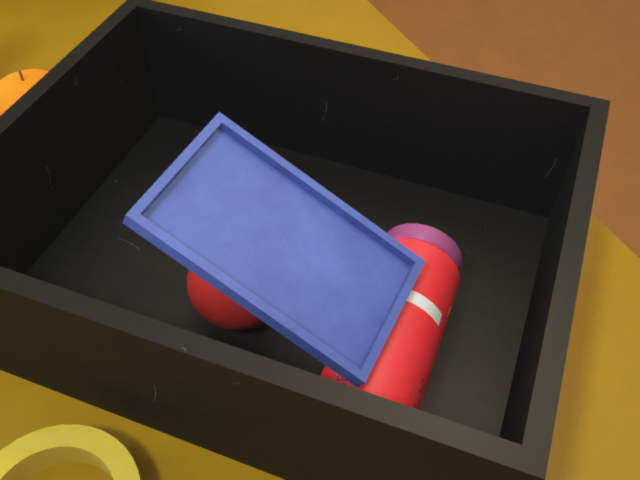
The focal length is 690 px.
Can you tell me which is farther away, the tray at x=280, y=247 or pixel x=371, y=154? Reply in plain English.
Of the pair the tray at x=280, y=247 and pixel x=371, y=154, the one farther out is pixel x=371, y=154.
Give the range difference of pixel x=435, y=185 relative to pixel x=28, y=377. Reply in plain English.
From the camera, pixel x=435, y=185 is more distant than pixel x=28, y=377 by 126 millimetres.
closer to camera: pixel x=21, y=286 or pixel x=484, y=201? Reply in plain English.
Out of pixel x=21, y=286 and pixel x=484, y=201, closest to the camera is pixel x=21, y=286.
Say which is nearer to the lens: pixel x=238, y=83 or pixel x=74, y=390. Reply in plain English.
Of pixel x=238, y=83 and pixel x=74, y=390, the lower depth value goes to pixel x=74, y=390.
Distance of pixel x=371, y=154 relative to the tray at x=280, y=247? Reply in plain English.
distance from the tray at x=280, y=247 to pixel x=371, y=154 is roughly 211 millimetres
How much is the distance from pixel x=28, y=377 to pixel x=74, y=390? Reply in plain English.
The 3D distance between pixel x=28, y=377 and pixel x=74, y=390 comes to 41 millimetres.
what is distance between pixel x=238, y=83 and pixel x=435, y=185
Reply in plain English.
distance from pixel x=238, y=83 to pixel x=435, y=185 is roughly 194 millimetres
